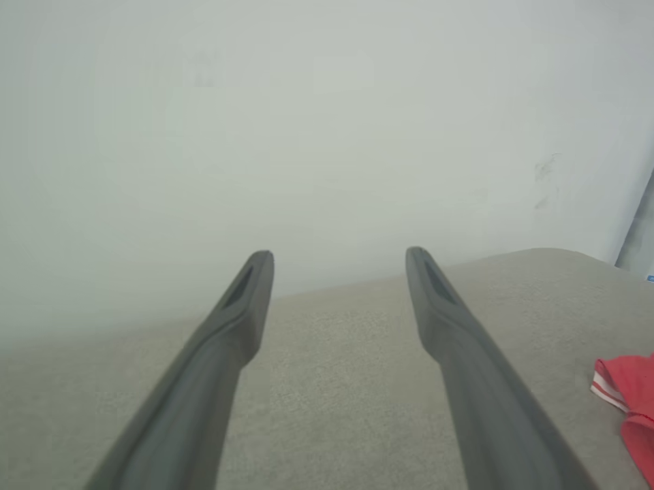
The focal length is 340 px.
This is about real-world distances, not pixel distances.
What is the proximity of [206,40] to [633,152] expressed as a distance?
1077mm

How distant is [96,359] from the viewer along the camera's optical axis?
1.136ft

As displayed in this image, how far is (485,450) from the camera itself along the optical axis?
55 mm

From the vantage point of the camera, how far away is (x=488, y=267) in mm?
508

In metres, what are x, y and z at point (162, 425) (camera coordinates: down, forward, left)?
(0.031, 0.059, 0.028)

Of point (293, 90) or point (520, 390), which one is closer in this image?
point (520, 390)

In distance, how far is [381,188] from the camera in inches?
23.86

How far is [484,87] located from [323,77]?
1.061 feet

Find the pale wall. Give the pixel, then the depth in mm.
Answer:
(261, 102), 485 mm

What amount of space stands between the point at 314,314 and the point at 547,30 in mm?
704

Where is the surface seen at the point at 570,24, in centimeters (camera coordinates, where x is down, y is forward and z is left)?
(-45.2, 61.3, -49.7)

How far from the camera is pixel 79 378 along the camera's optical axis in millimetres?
322

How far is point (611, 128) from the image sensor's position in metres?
0.765

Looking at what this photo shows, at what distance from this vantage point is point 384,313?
395 millimetres

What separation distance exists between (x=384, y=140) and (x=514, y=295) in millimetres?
325

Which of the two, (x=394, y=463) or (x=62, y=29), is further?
(x=62, y=29)

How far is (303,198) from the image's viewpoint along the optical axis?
56.1 cm

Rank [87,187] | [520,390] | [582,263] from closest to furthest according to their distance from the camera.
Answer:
[520,390] → [87,187] → [582,263]
